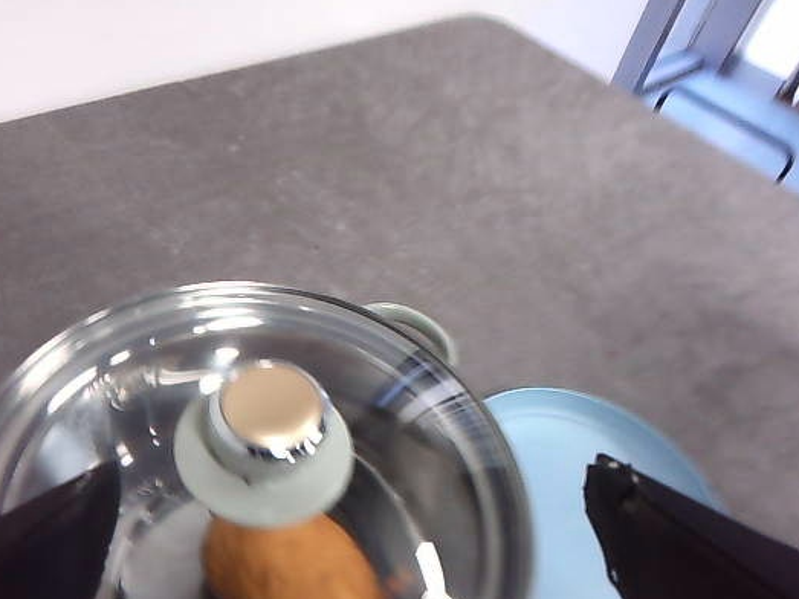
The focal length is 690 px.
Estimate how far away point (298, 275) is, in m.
0.597
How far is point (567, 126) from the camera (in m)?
0.866
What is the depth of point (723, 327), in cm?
65.2
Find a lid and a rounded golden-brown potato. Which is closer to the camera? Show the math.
Lid: at (255, 408), depth ≈ 26.3 cm
Rounded golden-brown potato: at (300, 587), depth ≈ 31.2 cm
Depths: 26.3 < 31.2
Answer: lid
